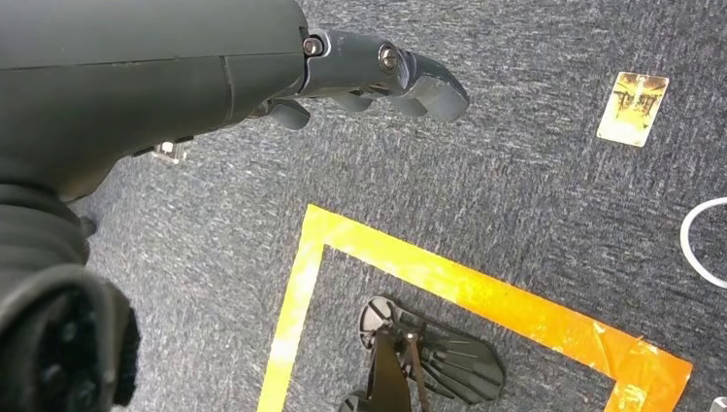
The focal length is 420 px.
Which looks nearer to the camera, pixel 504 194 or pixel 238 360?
pixel 504 194

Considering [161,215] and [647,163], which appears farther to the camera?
[161,215]

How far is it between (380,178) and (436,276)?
167mm

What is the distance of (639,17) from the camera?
1.601 ft

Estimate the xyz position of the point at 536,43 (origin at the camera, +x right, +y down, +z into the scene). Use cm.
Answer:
(22.1, -20.9, 53.8)

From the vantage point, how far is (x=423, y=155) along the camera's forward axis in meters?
0.609

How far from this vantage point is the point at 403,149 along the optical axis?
24.57 inches

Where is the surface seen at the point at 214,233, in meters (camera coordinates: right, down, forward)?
(-0.287, 0.053, 0.808)

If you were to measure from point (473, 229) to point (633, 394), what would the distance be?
0.262m

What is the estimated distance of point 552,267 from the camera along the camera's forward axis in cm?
53.3

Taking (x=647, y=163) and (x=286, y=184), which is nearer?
(x=647, y=163)

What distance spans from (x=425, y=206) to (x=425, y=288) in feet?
0.385

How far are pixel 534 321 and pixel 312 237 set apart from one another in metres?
0.356

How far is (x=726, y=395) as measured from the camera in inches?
17.95

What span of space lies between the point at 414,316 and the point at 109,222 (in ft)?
2.522

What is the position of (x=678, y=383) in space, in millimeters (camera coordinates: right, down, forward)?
(351, 197, 473)

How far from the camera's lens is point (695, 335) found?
18.39 inches

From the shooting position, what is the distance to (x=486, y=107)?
1.860ft

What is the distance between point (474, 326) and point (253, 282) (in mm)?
397

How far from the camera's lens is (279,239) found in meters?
0.733

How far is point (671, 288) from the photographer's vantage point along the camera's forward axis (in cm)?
47.7
